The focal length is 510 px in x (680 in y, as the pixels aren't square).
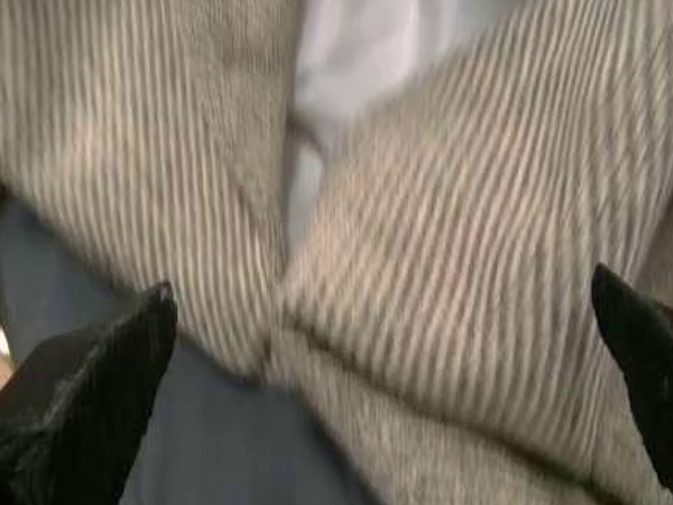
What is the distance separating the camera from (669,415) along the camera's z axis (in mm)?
93

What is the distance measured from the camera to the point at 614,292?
11.3 centimetres

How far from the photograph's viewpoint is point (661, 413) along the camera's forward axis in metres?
0.095

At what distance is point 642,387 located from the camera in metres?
0.101
